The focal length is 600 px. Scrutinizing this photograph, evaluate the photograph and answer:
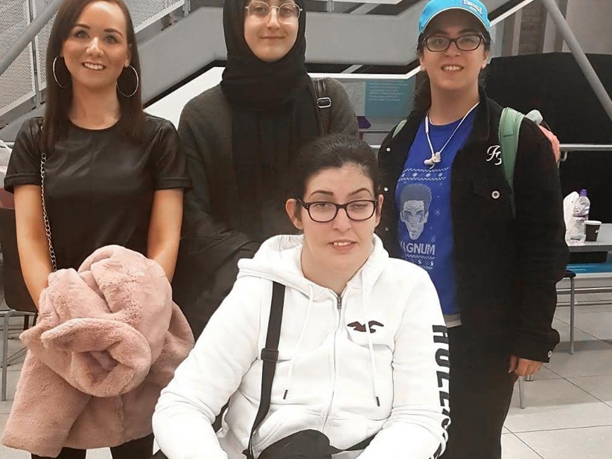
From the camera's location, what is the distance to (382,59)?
3.98 meters

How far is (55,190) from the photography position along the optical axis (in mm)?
1368

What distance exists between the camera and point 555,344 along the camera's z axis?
1431 mm

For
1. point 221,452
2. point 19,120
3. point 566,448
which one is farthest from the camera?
point 19,120

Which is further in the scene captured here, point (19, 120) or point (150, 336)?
point (19, 120)

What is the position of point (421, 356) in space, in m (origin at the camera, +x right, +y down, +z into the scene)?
(0.24, 0.26, 1.23)

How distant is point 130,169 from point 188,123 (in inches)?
7.8

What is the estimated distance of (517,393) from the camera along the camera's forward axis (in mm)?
3145

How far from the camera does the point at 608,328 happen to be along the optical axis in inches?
163

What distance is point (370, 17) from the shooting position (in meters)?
3.87

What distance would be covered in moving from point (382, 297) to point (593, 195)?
5.01 m

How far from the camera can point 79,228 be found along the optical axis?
4.57 feet

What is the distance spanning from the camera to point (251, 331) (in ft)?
4.07

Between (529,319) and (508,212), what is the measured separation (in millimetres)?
255

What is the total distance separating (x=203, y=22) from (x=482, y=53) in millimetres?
2660

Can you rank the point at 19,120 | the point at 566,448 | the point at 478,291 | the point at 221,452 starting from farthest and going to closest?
the point at 19,120 → the point at 566,448 → the point at 478,291 → the point at 221,452

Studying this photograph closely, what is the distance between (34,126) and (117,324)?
56 centimetres

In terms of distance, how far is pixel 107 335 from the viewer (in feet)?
3.89

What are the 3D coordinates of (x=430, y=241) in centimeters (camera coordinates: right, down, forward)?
(30, 3, 145)

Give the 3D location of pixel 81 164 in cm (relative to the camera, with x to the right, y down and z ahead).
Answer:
(-53, -15, 138)

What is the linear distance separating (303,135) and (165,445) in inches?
30.6

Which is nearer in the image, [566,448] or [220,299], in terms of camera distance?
[220,299]
